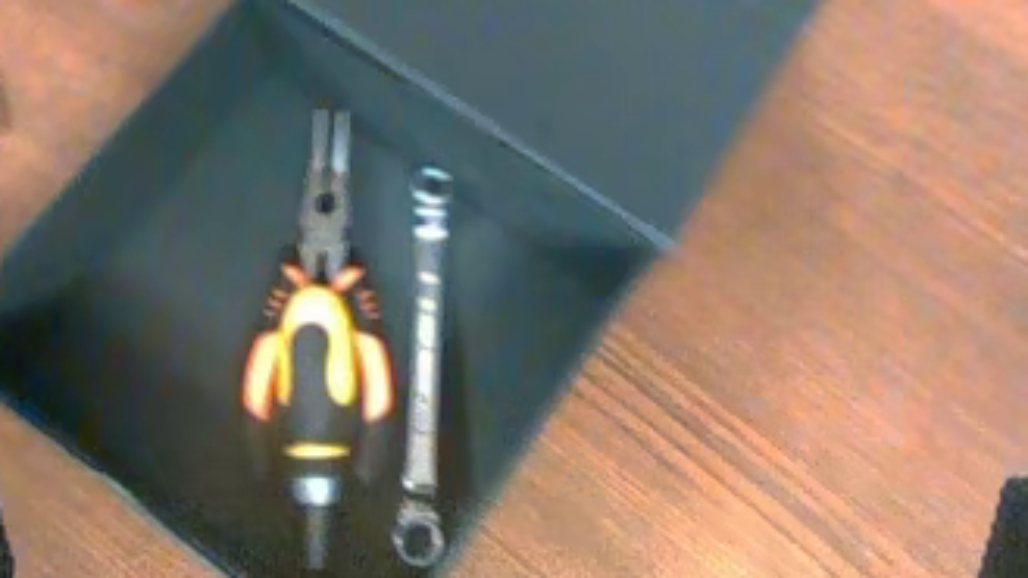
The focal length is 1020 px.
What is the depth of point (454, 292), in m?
0.450
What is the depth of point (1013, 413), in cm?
45.0
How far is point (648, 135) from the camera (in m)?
0.416
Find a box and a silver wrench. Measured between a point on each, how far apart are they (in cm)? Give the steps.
Box: at (542, 14), depth ≈ 45.0 cm
Silver wrench: at (417, 529), depth ≈ 41.1 cm
Gap across the image ≈ 22.1 cm
Depth gap = 45.0 - 41.1 = 3.9 cm
Total distance = √(gap across the image² + depth gap²) = √(22.1² + 3.9²) = 22.4 cm
